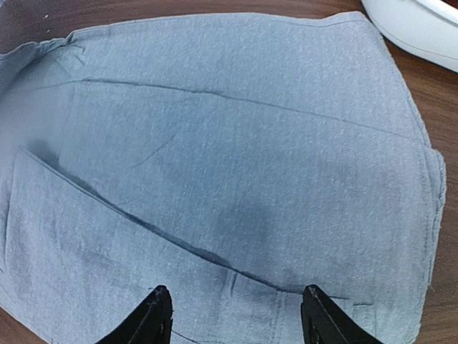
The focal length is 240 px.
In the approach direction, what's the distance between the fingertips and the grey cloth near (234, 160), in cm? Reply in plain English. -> The approach depth from the fingertips to the grey cloth near (234, 160) is about 8.8 cm.
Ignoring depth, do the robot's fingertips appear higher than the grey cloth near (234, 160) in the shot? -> No.
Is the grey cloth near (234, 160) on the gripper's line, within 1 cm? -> no
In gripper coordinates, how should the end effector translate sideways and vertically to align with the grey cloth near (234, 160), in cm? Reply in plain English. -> Aligning the claw with the grey cloth near (234, 160) in gripper coordinates takes 0.1 cm to the left and 2.8 cm up.
